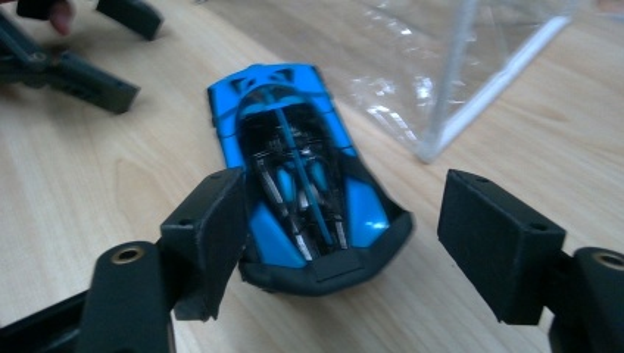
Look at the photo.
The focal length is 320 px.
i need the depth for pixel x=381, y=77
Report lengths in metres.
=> 0.221 metres
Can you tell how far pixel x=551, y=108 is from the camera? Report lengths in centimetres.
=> 20.4 centimetres
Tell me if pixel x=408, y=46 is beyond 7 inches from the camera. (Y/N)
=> Y
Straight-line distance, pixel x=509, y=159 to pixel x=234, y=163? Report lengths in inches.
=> 6.0 inches
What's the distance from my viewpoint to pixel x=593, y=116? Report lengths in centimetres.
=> 19.9 centimetres
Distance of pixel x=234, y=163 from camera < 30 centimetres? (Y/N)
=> Y
